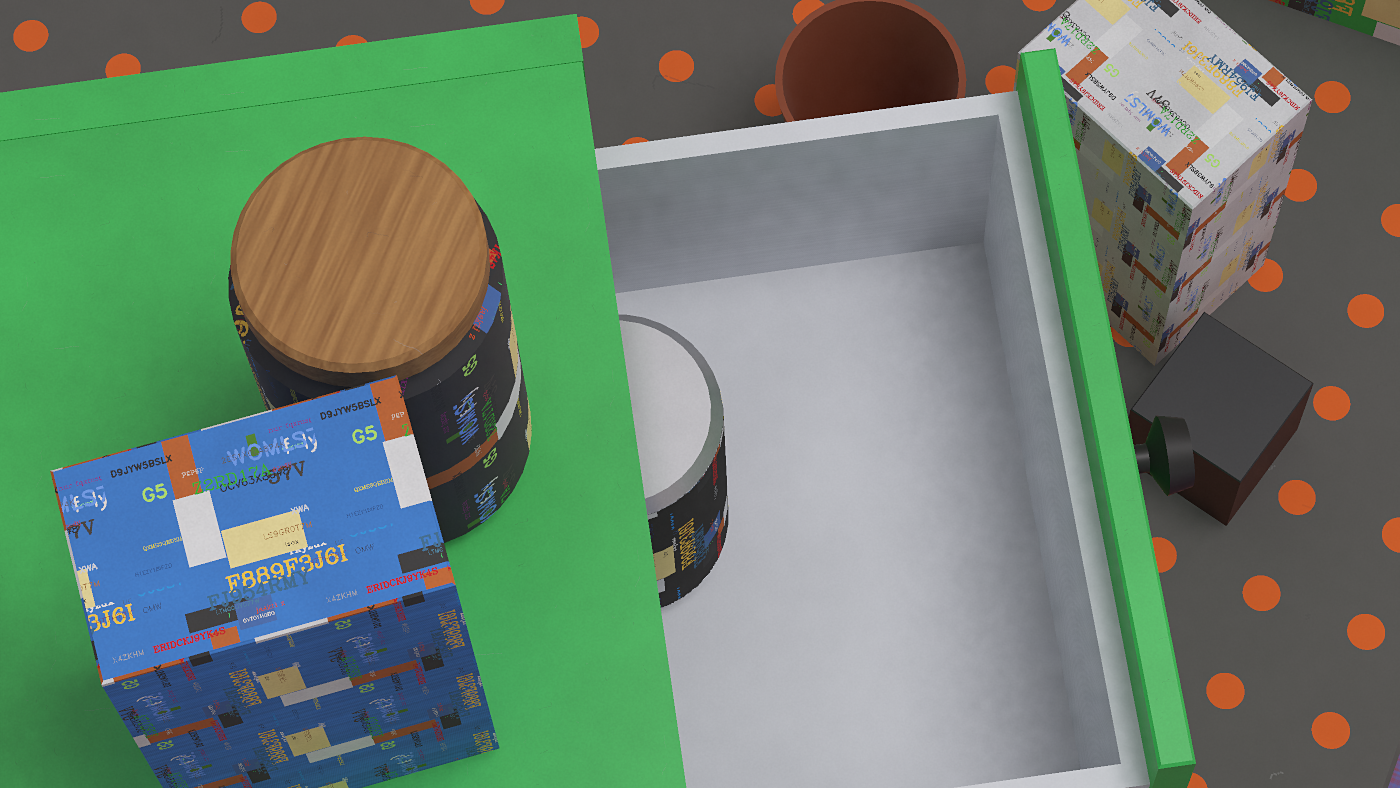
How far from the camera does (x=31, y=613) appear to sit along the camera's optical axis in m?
1.172

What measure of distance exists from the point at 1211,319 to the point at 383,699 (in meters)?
0.534

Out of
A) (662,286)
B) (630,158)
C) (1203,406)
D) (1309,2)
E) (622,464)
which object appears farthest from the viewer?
(1309,2)

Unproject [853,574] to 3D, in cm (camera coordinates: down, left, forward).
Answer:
(6.5, -5.5, 133.3)

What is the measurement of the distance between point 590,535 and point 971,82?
0.485m

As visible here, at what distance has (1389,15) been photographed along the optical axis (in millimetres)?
1582

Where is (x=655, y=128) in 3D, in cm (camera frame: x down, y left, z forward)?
(-11.4, 1.9, 159.7)

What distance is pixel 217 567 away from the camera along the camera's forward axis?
3.297 ft

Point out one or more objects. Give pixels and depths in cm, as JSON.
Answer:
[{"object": "jar", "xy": [387, 303], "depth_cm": 104.4}, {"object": "cube", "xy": [1224, 412], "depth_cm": 148.7}]

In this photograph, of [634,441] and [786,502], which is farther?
[786,502]

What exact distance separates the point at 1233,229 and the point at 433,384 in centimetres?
51.4

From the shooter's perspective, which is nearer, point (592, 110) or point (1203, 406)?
point (1203, 406)

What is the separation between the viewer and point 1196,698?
59.00 inches

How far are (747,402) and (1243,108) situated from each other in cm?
22.8

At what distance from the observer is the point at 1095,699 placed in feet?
4.053

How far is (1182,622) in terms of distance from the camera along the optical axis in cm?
151.0

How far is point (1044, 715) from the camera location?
131.2 centimetres

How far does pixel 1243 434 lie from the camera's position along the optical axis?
148.3 cm
